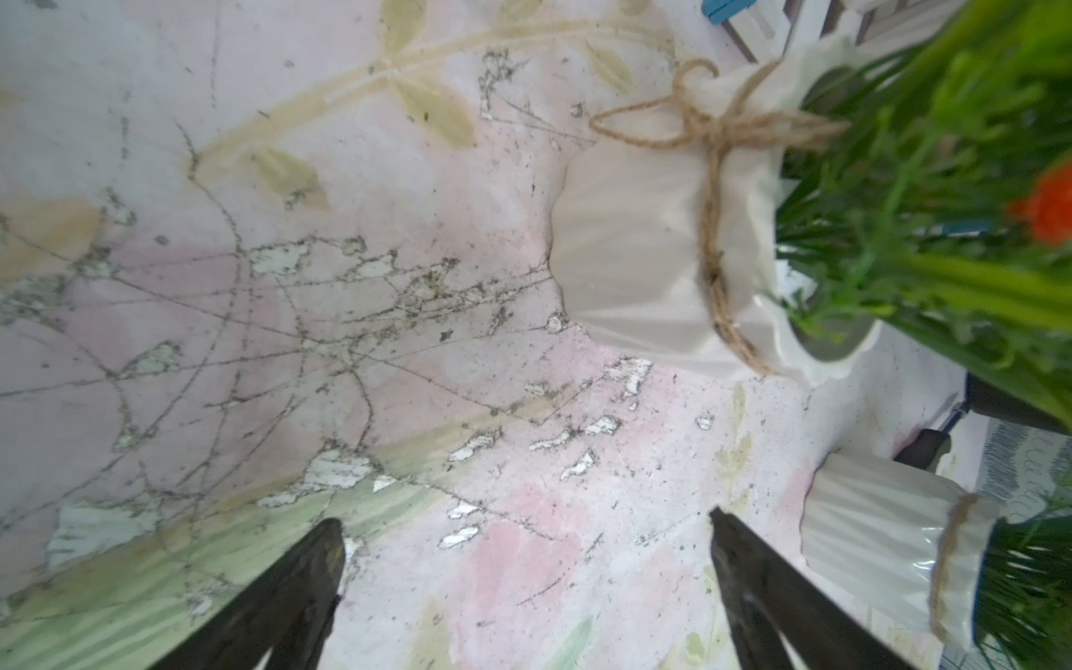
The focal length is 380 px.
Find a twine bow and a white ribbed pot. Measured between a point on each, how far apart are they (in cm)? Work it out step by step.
Twine bow: at (798, 129), depth ≈ 7.6 cm
White ribbed pot: at (880, 506), depth ≈ 23.5 cm
Gap across the image ≈ 21.8 cm
Depth gap = 23.5 − 7.6 = 15.9 cm
Straight-line distance = √(gap across the image² + depth gap²) = √(21.8² + 15.9²) = 27.0 cm
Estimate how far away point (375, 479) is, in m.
0.124
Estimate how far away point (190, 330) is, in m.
0.099
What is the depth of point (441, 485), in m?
0.135
